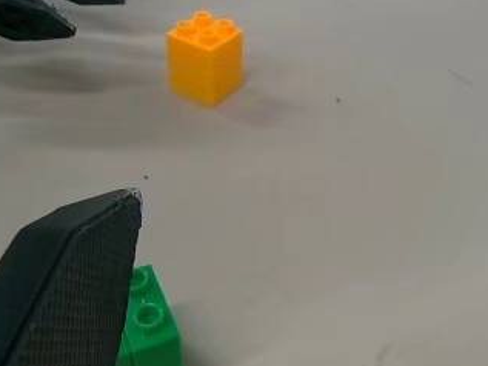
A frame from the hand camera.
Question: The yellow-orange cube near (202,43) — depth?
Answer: The camera is 32.0 centimetres from the yellow-orange cube near (202,43).

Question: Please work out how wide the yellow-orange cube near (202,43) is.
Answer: 4.0 centimetres wide.

